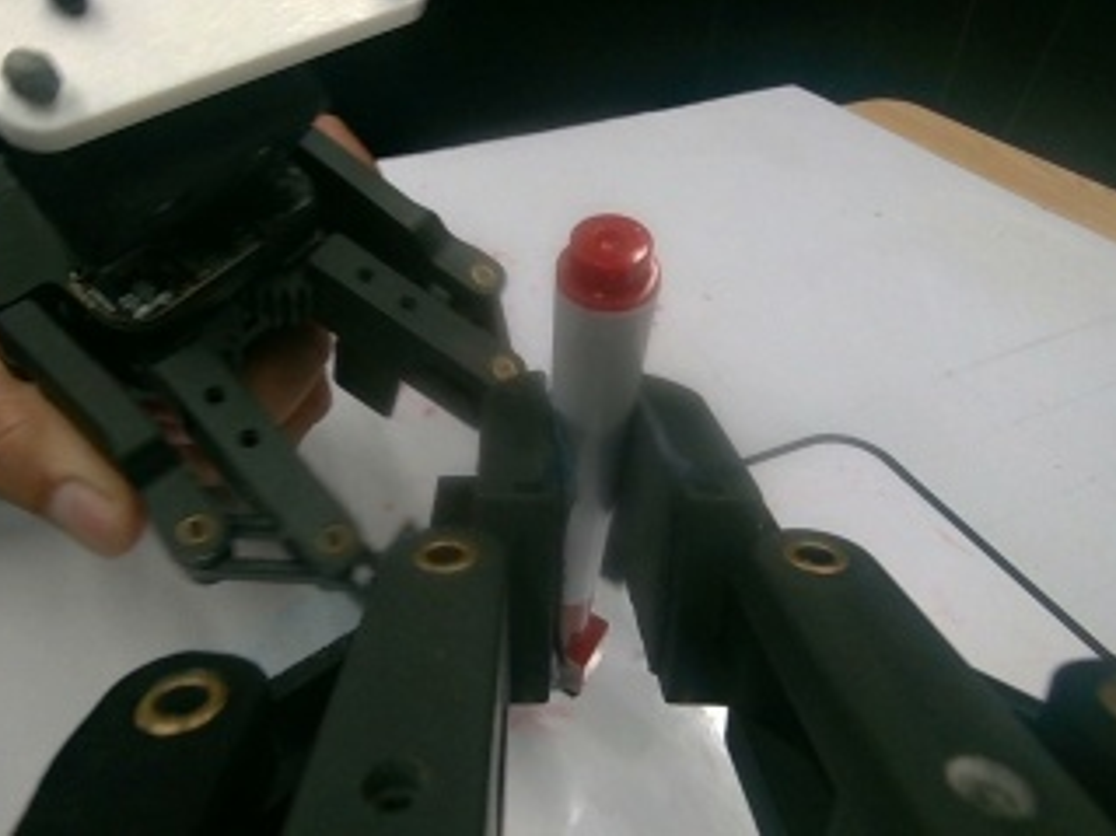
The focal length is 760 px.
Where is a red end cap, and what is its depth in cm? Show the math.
Position in the image: (610, 267)
Edge pixels: (558, 262), (655, 262)
Size in the image = 655 - 558 = 97 px
Real size ≈ 1.0 cm
Depth = focal length · real size / size in the image = 760 · 1.0 / 97 = 7.8 cm
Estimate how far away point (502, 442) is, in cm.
8.8
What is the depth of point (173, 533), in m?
0.134
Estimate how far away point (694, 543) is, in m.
0.077
